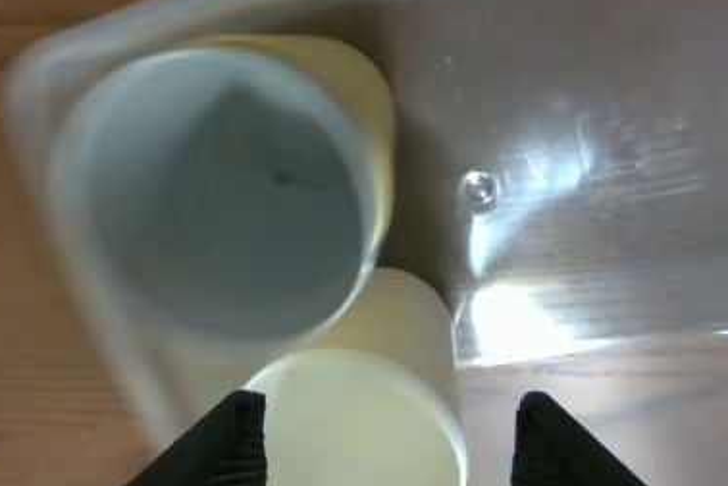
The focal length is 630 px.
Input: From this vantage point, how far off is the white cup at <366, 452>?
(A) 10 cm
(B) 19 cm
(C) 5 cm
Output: B
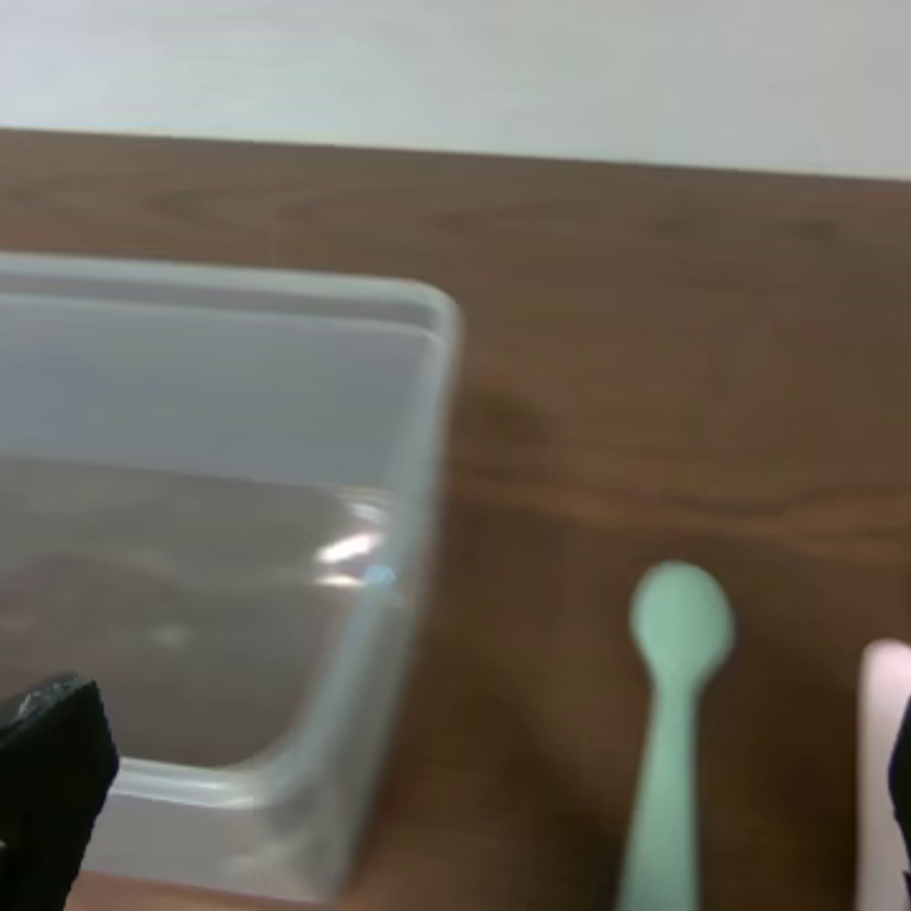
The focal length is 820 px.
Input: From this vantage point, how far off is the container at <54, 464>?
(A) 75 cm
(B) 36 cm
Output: B
